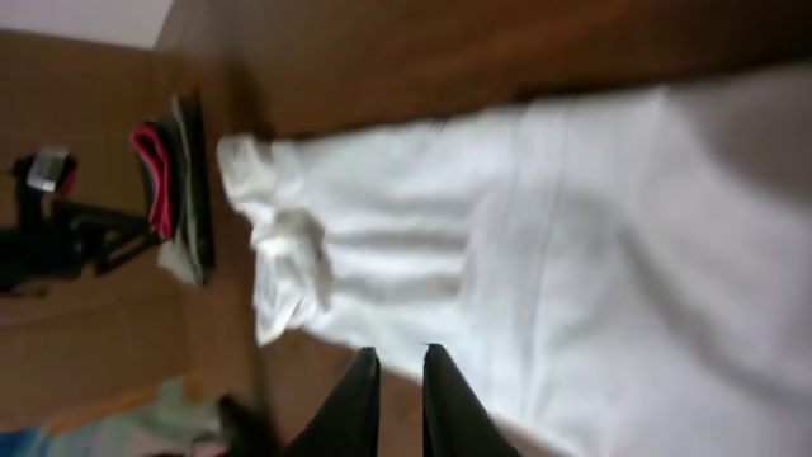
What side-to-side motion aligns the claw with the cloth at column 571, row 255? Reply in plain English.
Something like 76mm right.
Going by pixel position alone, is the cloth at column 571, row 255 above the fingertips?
Yes.
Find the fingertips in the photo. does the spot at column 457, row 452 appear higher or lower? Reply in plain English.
In the photo, the spot at column 457, row 452 appears lower than the fingertips.
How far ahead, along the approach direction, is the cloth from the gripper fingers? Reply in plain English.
92mm in the pointing direction.
